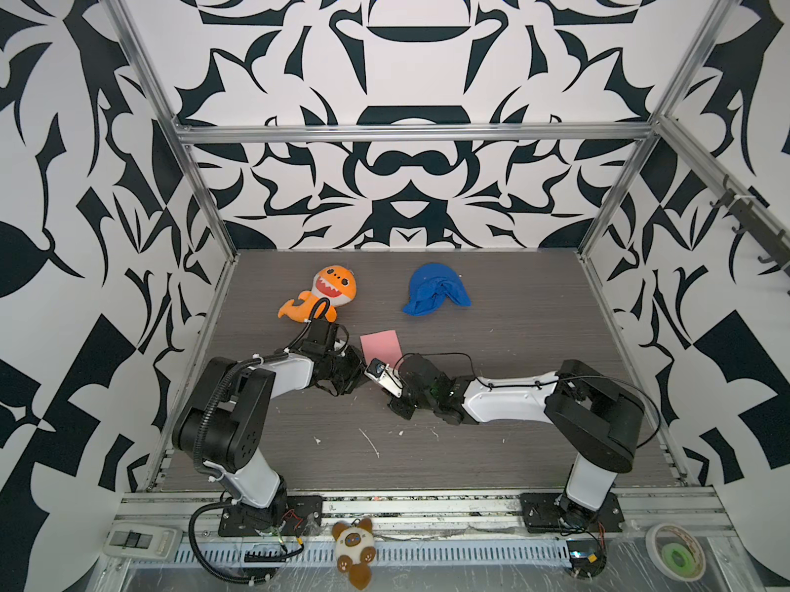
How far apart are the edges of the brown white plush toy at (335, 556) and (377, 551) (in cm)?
7.8
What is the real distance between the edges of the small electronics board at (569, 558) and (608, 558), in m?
0.069
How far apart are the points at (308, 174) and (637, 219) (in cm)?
93.3
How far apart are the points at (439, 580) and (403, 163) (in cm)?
95.8
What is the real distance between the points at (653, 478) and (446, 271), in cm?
72.9
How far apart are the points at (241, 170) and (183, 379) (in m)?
0.597
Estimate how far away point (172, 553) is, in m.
0.702
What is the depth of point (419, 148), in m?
1.022
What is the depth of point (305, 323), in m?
0.796
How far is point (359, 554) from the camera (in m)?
0.682
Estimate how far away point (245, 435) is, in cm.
47.9
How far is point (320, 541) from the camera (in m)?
0.728
